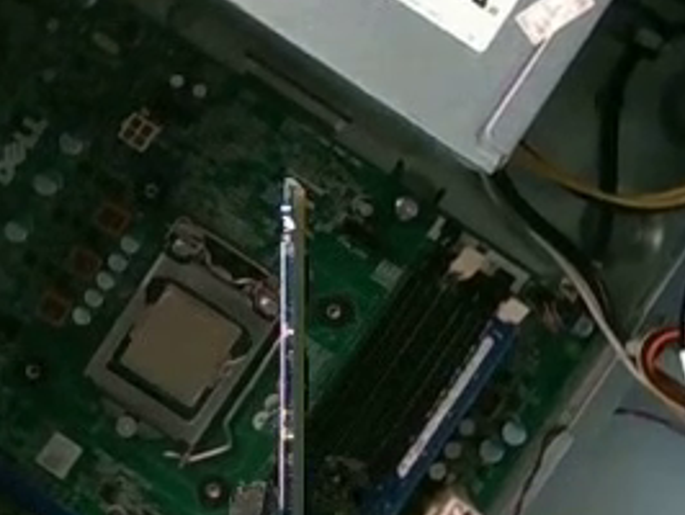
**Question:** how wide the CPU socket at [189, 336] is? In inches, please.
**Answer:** 1.9in.

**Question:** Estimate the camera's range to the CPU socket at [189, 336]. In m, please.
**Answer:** 0.345m.

